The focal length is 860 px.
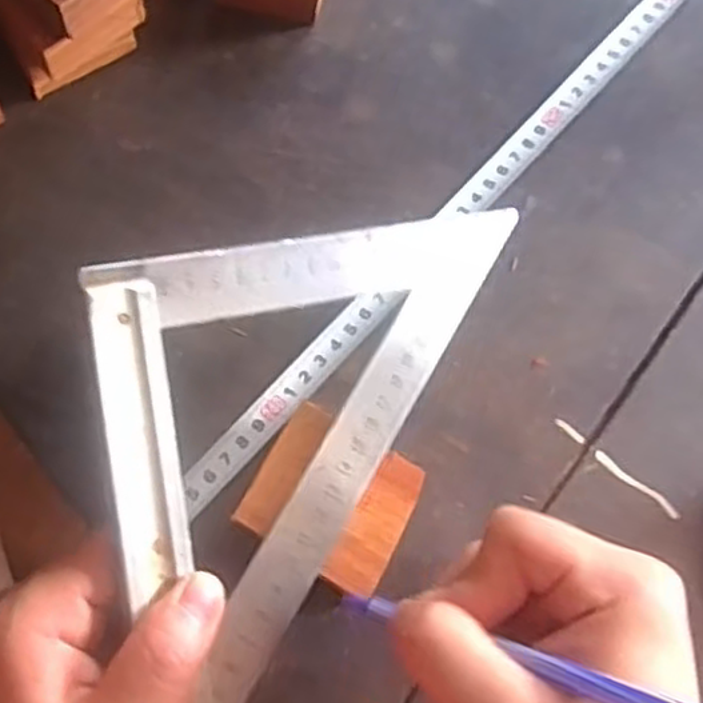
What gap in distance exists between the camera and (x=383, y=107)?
1.382 feet

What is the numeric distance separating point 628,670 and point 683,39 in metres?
0.324

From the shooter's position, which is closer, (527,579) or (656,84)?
(527,579)

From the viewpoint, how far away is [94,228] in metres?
0.386

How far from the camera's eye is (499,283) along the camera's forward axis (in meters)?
0.414

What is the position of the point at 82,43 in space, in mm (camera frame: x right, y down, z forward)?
(-122, -140, 359)

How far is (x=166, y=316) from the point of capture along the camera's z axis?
11.90 inches

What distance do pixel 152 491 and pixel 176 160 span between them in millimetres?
176

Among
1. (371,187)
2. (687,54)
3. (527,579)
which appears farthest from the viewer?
(687,54)

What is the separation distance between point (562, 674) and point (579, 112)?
0.275 metres

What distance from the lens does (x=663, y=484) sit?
1.319 ft

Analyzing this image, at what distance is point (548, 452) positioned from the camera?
1.293 feet

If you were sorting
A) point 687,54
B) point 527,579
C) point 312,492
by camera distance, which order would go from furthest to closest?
1. point 687,54
2. point 312,492
3. point 527,579

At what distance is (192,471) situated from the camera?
0.368m

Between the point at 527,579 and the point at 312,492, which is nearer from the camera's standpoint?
the point at 527,579

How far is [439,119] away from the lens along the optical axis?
0.425 m

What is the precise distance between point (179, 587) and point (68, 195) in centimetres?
19.5

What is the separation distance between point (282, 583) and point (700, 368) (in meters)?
0.210

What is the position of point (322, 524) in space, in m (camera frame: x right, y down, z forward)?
(-0.014, 0.063, 0.338)

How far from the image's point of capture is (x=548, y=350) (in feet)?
1.339

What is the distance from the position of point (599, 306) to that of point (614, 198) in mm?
55

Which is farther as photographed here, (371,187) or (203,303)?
(371,187)

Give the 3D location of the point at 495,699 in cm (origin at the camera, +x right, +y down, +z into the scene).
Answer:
(3.6, 9.2, 26.1)
